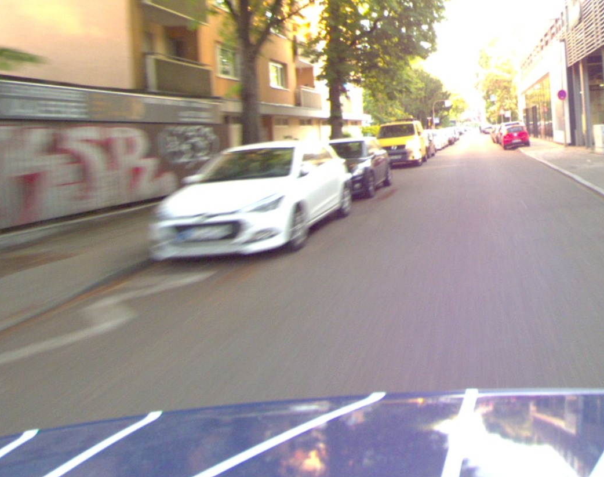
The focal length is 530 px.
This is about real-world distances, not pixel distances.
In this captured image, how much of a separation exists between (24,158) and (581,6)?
2078 cm

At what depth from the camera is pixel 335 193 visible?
9.31m

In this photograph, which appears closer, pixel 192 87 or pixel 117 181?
pixel 117 181

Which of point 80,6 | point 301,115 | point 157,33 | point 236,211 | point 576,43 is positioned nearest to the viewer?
point 236,211

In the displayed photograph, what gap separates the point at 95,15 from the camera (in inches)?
658

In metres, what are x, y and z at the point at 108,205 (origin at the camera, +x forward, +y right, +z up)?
(11.54, -3.32, 0.74)

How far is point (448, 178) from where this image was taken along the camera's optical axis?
15.9 meters

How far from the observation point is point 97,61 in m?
17.0

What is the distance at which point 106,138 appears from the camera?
1145 centimetres

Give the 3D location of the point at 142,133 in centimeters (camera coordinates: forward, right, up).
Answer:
(1238, -308, 227)

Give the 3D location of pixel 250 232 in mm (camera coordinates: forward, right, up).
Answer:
(6893, -512, 102)

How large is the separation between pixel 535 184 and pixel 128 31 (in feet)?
40.6

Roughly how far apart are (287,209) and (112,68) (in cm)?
1175

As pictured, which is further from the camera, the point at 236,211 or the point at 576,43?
the point at 576,43

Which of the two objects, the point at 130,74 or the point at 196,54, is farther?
the point at 196,54

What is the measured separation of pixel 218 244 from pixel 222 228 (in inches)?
7.5

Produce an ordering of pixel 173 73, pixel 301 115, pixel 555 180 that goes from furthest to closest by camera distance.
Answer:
pixel 301 115 → pixel 173 73 → pixel 555 180

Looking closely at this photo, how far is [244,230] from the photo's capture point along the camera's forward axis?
6.86 meters

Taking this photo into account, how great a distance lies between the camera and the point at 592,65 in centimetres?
2652

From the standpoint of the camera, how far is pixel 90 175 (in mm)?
11099

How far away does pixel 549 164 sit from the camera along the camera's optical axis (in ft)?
56.1

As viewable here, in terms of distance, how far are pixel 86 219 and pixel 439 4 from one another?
14691 millimetres

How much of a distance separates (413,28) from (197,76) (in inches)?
413
